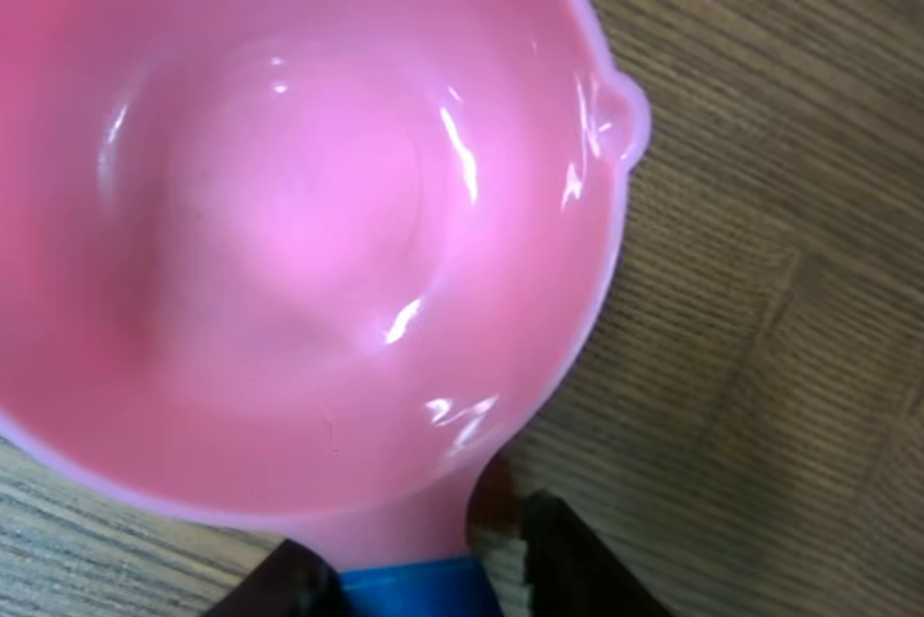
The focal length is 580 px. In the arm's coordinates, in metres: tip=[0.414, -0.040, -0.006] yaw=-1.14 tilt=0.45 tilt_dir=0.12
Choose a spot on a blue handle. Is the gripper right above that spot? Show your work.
Blue handle: at (427, 601)
Spot straight below the gripper: (448, 526)
Gap right in the picture ≈ -0.005 m
Gap up in the picture ≈ -0.002 m
Picture right, in the arm's axes = (cos(yaw), sin(yaw)) = (cos(-1.14), sin(-1.14)) = (0.418, -0.909)
Picture up, in the arm's axes = (-sin(yaw), cos(yaw)) = (0.909, 0.418)
Move = gap right · picture right + gap up · picture up = -0.005 · (0.418, -0.909) + (-0.002) · (0.909, 0.418) = (-0.004, 0.004) m
New position = tip + move = (0.414, -0.040) + (-0.004, 0.004) = (0.410, -0.036) m
Distance to move = √((-0.004)² + 0.004²) = 0.006 m
Lined up (within 0.02 m)? 0.006 < 0.02, so yes
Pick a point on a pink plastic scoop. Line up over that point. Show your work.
Pink plastic scoop: at (253, 207)
Spot straight below the gripper: (448, 526)
Gap right in the picture ≈ -0.031 m
Gap up in the picture ≈ 0.052 m
Picture right, in the arm's axes = (cos(yaw), sin(yaw)) = (cos(-1.14), sin(-1.14)) = (0.418, -0.909)
Picture up, in the arm's axes = (-sin(yaw), cos(yaw)) = (0.909, 0.418)
Move = gap right · picture right + gap up · picture up = -0.031 · (0.418, -0.909) + 0.052 · (0.909, 0.418) = (0.034, 0.050) m
New position = tip + move = (0.414, -0.040) + (0.034, 0.050) = (0.448, 0.010) m
Distance to move = √(0.034² + 0.050²) = 0.060 m
Lined up before the move (within 0.02 m)? 0.060 ≥ 0.02, so no
